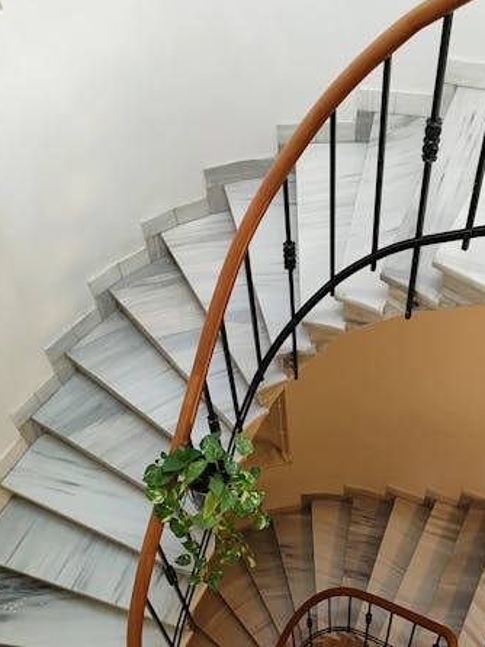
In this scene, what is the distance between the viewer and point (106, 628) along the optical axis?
12.4 ft

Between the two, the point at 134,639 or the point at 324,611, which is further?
the point at 324,611

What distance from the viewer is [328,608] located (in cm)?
545

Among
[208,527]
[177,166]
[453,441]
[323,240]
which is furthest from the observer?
[453,441]

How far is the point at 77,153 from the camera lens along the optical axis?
4008 millimetres

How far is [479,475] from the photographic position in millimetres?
5604

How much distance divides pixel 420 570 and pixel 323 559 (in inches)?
30.9

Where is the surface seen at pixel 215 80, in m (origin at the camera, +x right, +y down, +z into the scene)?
(-0.15, -1.40, 4.29)

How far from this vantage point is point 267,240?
4131 millimetres

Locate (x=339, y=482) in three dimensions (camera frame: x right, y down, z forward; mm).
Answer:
(792, 1305, 6158)

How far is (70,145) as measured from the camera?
395cm

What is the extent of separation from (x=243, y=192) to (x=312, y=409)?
6.26 feet

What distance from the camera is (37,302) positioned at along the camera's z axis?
415 cm

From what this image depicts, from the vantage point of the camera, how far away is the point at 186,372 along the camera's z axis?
161 inches

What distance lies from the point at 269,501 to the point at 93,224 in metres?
3.01

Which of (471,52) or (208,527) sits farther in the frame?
(471,52)

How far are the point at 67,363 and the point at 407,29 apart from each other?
2882 mm

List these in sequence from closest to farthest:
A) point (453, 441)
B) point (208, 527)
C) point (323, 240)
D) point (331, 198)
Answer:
point (208, 527) < point (331, 198) < point (323, 240) < point (453, 441)

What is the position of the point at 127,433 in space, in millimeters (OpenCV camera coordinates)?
(-638, 606, 4137)

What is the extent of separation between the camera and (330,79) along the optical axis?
13.9 feet

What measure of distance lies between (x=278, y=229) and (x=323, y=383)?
1674mm

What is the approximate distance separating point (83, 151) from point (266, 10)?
4.13 feet

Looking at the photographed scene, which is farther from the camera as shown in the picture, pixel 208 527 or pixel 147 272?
pixel 147 272
